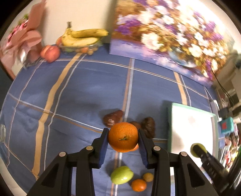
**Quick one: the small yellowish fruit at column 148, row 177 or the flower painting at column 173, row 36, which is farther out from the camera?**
flower painting

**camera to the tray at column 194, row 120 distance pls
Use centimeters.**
25.8

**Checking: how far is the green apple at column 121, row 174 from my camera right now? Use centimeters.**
15.0

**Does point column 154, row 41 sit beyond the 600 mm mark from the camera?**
No.

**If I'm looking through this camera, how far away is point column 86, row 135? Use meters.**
0.203

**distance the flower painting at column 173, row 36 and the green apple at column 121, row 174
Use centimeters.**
45.2

